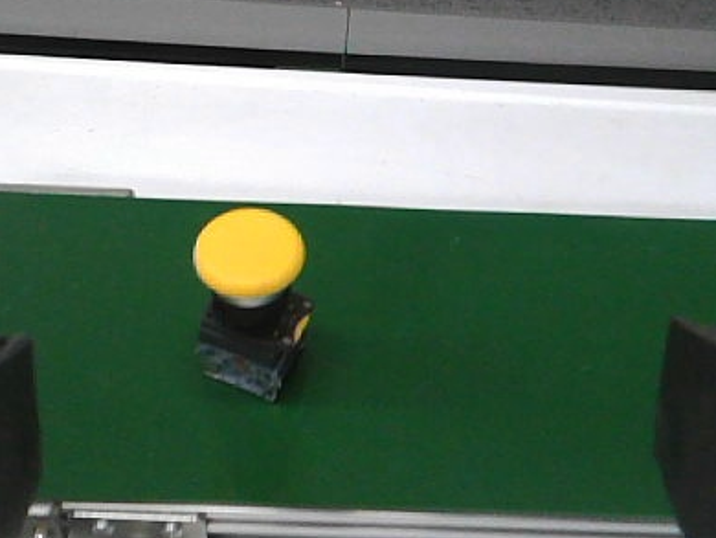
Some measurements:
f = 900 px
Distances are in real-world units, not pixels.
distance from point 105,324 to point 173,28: 262mm
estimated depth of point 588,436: 358mm
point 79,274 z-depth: 391mm
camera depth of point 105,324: 377mm
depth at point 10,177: 514mm
